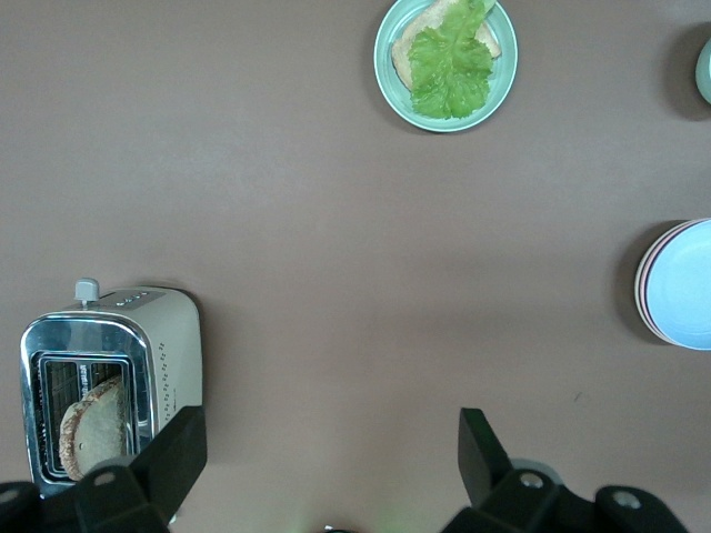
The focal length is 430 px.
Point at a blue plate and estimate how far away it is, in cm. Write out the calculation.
Location: (680, 272)
Endpoints: (678, 234), (678, 344)
Size in pixels = 344 - 234 = 110 px
True size: about 16.9 cm
Depth = focal length * true size / size in pixels = 430 * 16.9 / 110 = 66.1 cm
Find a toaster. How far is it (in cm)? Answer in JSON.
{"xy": [131, 338], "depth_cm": 49.4}
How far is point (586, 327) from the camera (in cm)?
67.7
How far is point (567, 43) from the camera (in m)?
0.613
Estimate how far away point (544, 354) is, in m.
0.682
